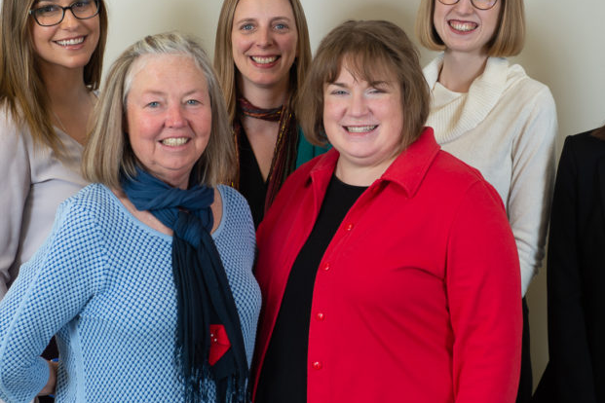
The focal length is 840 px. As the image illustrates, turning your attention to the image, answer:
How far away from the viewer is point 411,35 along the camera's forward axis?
314 centimetres

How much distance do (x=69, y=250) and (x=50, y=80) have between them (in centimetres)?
86

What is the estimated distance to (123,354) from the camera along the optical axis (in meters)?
1.72

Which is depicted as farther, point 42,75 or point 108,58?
point 108,58

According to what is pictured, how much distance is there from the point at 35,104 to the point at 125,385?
0.86 meters

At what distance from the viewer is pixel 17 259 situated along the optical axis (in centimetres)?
220

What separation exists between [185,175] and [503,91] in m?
1.04

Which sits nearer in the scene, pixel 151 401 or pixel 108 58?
pixel 151 401

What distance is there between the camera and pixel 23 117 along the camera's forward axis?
85.7 inches

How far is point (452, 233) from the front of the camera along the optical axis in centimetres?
173

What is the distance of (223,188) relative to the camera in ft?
6.59

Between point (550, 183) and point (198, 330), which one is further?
point (550, 183)

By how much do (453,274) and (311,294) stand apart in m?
0.33

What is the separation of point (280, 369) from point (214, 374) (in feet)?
0.59

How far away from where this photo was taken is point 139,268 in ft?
5.64

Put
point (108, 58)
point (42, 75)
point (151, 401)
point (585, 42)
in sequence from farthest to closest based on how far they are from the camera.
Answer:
point (108, 58) > point (585, 42) > point (42, 75) > point (151, 401)

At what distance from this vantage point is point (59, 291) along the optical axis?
1.67 meters

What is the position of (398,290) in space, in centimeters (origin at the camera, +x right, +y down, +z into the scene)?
(20, 19, 176)

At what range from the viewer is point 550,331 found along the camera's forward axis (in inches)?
90.5

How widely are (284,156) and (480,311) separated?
996 mm

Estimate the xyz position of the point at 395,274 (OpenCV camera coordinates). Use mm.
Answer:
(195, 153, 1755)

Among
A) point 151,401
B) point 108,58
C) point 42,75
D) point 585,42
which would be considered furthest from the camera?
point 108,58

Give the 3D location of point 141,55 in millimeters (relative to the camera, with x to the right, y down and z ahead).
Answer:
(-343, -311, 1812)
